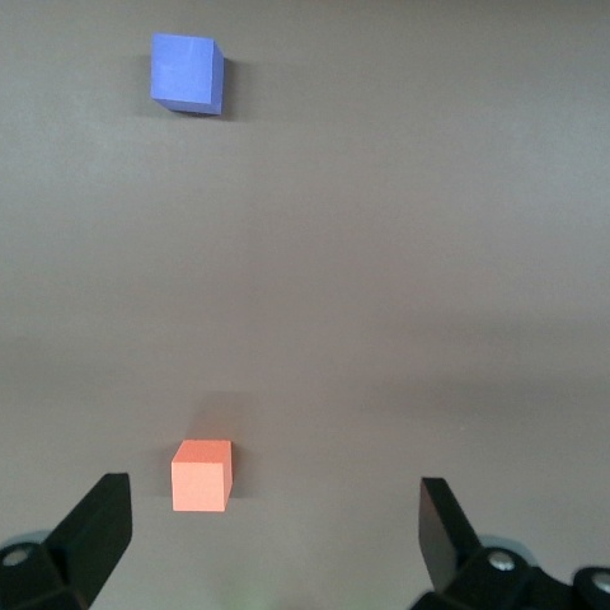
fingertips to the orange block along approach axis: 15.1 in
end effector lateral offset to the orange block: 4.4 in left
